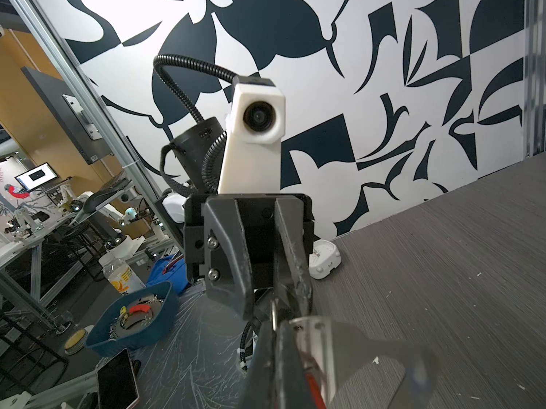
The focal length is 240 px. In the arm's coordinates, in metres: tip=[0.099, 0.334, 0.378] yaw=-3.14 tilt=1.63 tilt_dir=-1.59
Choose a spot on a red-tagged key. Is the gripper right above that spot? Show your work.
Red-tagged key: pixel (314, 388)
Spot straight below the gripper: below the image
Offset right in the image ≈ 0.016 m
Offset up in the image ≈ -0.027 m (as if seen from straight overhead; perspective puts the point's pixel above the landing spot)
Image right, in the arm's axes = (cos(yaw), sin(yaw)) = (cos(-3.14), sin(-3.14)) = (-1.000, -0.002)
Image up, in the arm's axes = (-sin(yaw), cos(yaw)) = (0.002, -1.000)
Move = offset right * image right + offset up * image up = 0.016 * (-1.000, -0.002) + (-0.027) * (0.002, -1.000) = (-0.016, 0.027) m
Target = tip + move = (0.099, 0.334) + (-0.016, 0.027) = (0.083, 0.361) m
Distance to move = sqrt((-0.016)^2 + 0.027^2) = 0.031 m
Lined up (within 0.02 m)? 0.031 >= 0.02, so no
